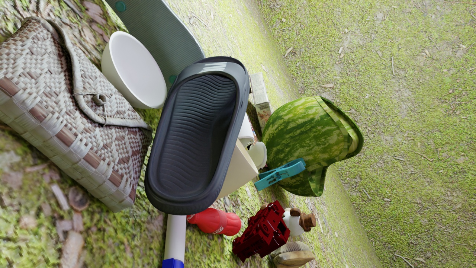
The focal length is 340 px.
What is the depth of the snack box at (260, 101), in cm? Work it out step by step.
Edges: (250, 74), (263, 128)
Real size ≈ 16.7 cm
Apparent size = √((263 − 250)² + (128 − 74)²) = 56 px
Depth = focal length × real size / apparent size = 340 × 16.7 / 56 = 101.4 cm
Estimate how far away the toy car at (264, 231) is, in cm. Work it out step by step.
Edges: (232, 245), (284, 211)
Real size ≈ 11.1 cm
Apparent size = √((284 − 232)² + (245 − 211)²) = 62 px
Depth = focal length × real size / apparent size = 340 × 11.1 / 62 = 60.9 cm
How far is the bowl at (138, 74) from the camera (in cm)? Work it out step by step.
Edges: (106, 43), (163, 105)
Real size ≈ 11.1 cm
Apparent size = √((163 − 106)² + (105 − 43)²) = 84 px
Depth = focal length × real size / apparent size = 340 × 11.1 / 84 = 44.9 cm
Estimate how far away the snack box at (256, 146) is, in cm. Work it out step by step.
Edges: (250, 121), (259, 169)
Real size ≈ 11.9 cm
Apparent size = √((259 − 250)² + (169 − 121)²) = 49 px
Depth = focal length × real size / apparent size = 340 × 11.9 / 49 = 82.6 cm
